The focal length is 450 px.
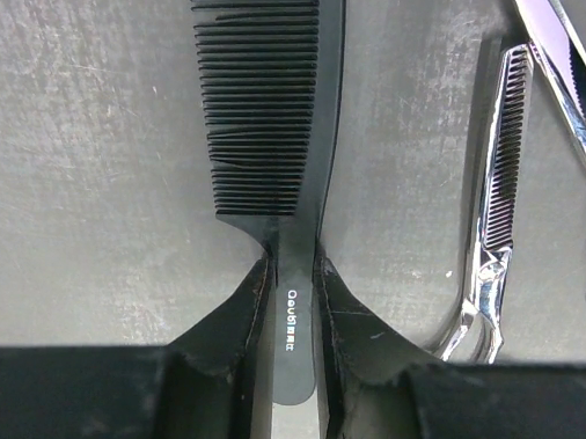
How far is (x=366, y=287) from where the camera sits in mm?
156

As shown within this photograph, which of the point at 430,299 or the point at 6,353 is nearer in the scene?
the point at 6,353

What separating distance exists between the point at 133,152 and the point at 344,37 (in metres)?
0.07

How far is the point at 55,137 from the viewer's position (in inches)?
4.88

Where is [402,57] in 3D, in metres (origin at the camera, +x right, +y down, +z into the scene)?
(0.027, -0.040, 0.112)

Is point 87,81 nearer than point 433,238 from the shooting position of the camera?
Yes

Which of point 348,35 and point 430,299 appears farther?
point 430,299

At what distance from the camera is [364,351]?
0.08 m

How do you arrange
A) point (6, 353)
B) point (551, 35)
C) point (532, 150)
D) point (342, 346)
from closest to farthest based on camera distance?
point (6, 353) < point (342, 346) < point (551, 35) < point (532, 150)

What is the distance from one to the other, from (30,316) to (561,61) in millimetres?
186

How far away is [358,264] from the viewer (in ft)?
0.49

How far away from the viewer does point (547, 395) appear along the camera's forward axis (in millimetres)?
32

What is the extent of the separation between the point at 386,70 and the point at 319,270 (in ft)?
0.19

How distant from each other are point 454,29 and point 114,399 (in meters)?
0.11

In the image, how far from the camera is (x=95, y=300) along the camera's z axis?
6.26 inches

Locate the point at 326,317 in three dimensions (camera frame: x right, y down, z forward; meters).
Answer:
(0.007, 0.021, 0.096)

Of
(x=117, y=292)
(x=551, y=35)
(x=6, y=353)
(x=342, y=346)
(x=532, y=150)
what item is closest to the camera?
(x=6, y=353)

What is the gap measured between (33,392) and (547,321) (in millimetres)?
175

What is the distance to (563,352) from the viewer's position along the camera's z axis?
0.575 feet

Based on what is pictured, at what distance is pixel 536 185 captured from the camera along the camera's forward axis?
0.13m

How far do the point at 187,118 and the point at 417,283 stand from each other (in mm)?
92

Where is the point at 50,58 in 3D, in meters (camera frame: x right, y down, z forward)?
(-0.061, -0.040, 0.112)

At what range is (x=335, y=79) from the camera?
0.373 ft
